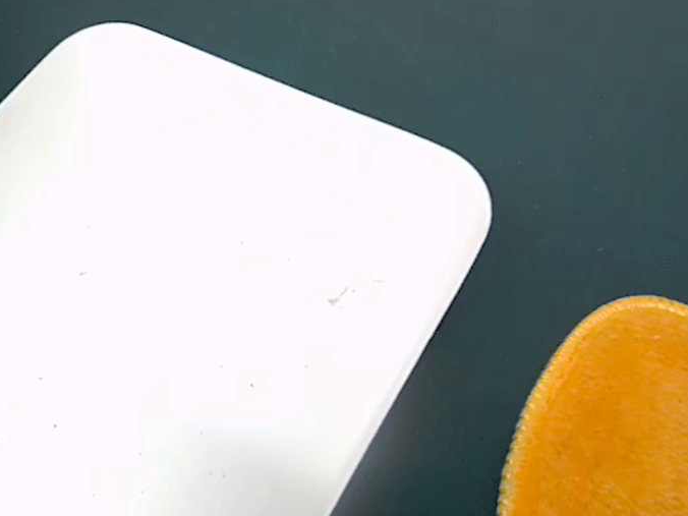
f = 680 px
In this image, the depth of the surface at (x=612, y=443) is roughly 24.0 cm.
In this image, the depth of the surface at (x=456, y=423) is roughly 24.8 cm.
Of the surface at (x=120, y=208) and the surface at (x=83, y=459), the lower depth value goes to the surface at (x=83, y=459).
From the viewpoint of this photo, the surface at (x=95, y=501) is 21.7 cm away.
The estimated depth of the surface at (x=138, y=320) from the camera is 25.7 cm.
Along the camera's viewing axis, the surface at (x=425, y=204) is 27.3 cm out.
